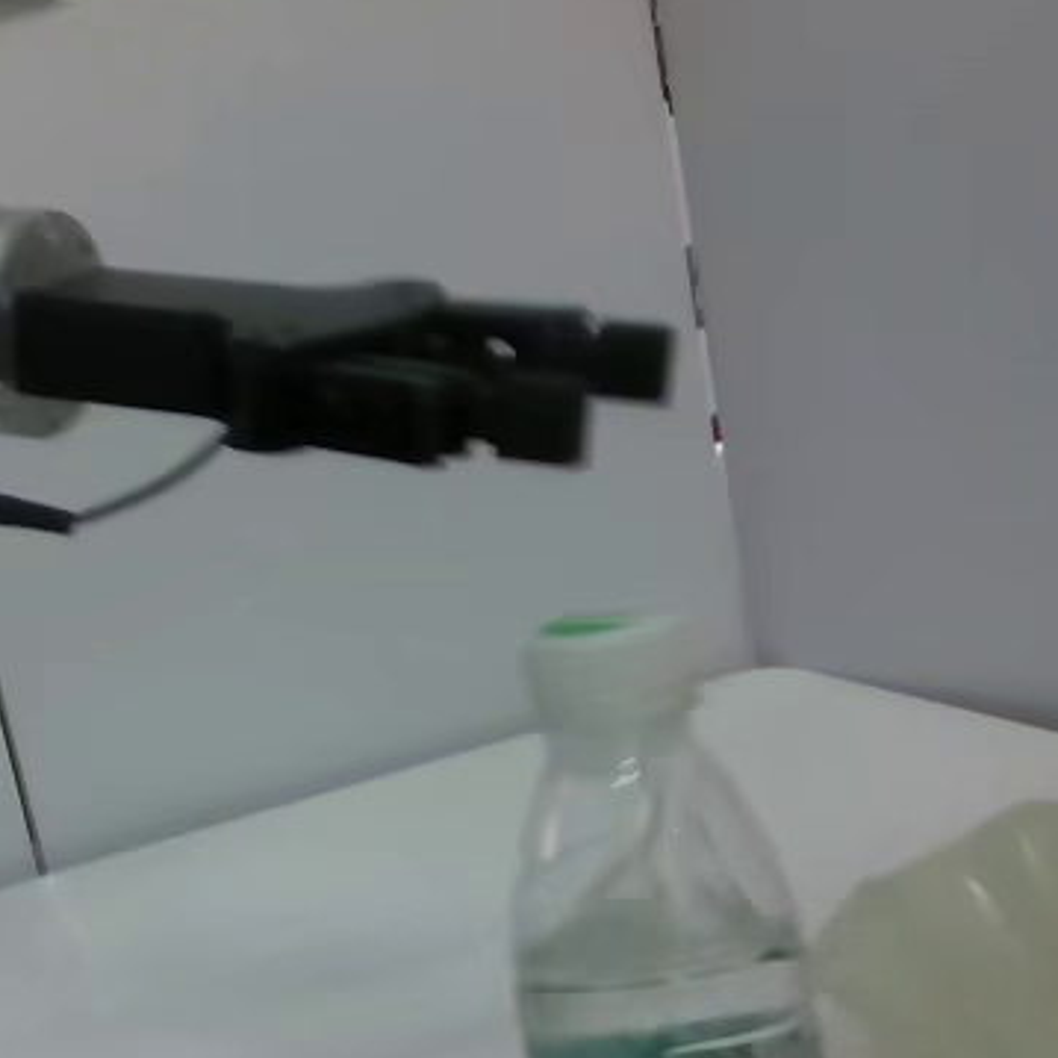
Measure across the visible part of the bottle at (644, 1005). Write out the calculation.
Physical span ≈ 5.8 cm
Edge pixels: (522, 1027), (806, 976)
Span in pixels = √((806 − 522)² + (1027 − 976)²) = 289 px
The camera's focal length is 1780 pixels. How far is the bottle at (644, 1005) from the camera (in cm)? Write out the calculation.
Distance = focal length × physical span ÷ span in pixels = 1780 × 5.8 ÷ 289 = 35.7 cm
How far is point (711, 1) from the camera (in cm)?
85.3
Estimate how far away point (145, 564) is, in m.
0.88
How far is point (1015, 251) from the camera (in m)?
0.72
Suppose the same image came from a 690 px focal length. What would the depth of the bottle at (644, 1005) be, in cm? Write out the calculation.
Distance = focal length × physical span ÷ span in pixels = 690 × 5.8 ÷ 289 = 13.8 cm
